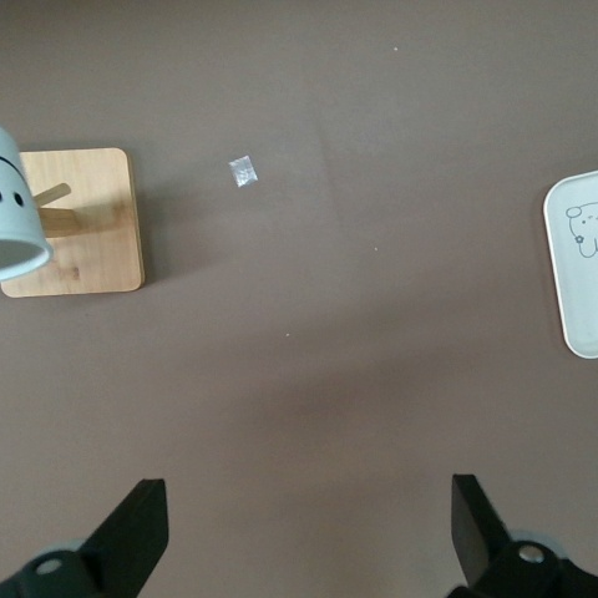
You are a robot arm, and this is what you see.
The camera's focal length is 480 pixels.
Depth aside, aligning with the small pale scrap needs a move of 0.102 meters left and 0.178 meters up.
Along the tool axis, the small pale scrap sits beyond the tool tip by 0.396 meters.
